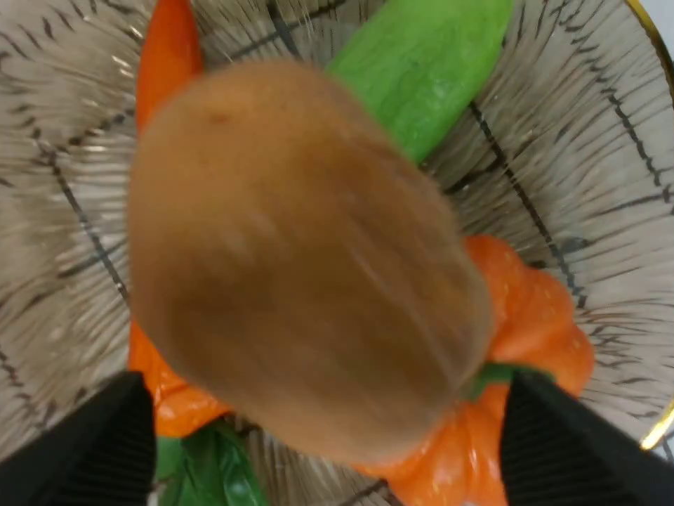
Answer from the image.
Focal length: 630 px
[INFO] depth to the potato located at [299, 261]: 5 in.
[INFO] point [459, 465] vs point [54, 64] nearer camera: Point [459, 465].
[INFO] depth to point [304, 245]: 5 in.
[INFO] nearest pick (point [500, 296], point [564, 72]): Point [500, 296].
[INFO] Euclidean distance the potato located at [299, 261] to point [564, 72]: 6 in.
[INFO] estimated depth of point [557, 79]: 9 in.
[INFO] depth reading for point [152, 70]: 8 in.
